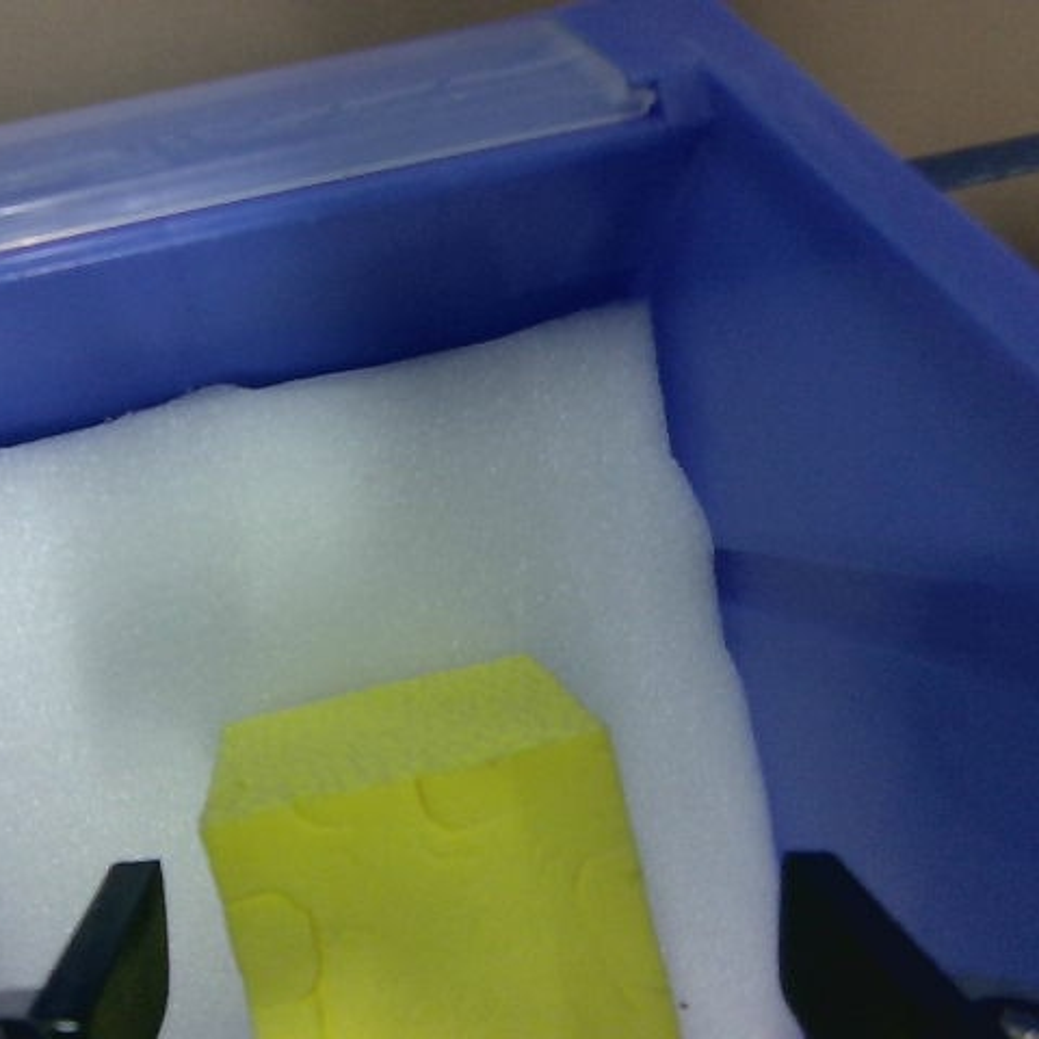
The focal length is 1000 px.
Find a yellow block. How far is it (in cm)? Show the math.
Pixel: (438, 866)
Edge pixels: (230, 932), (632, 837)
Apparent size = sqrt((632 - 230)^2 + (932 - 837)^2) = 413 px
True size: about 5.4 cm
Distance = focal length * true size / apparent size = 1000 * 5.4 / 413 = 13.1 cm
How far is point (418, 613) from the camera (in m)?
0.19
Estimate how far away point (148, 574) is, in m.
0.19
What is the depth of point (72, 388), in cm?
18.2
